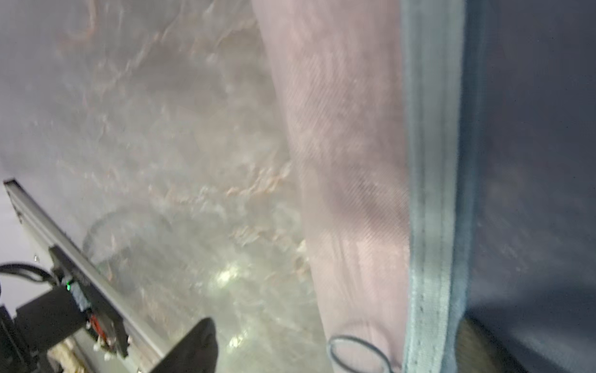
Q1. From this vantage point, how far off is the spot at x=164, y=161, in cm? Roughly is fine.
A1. 19 cm.

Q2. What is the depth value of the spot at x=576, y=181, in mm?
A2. 60 mm.

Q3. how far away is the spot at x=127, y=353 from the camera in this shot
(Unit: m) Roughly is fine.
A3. 0.45 m.

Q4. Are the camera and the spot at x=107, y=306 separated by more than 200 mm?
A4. Yes.

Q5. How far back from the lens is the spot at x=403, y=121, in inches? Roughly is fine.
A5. 3 in.

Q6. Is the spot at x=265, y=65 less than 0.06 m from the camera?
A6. No.

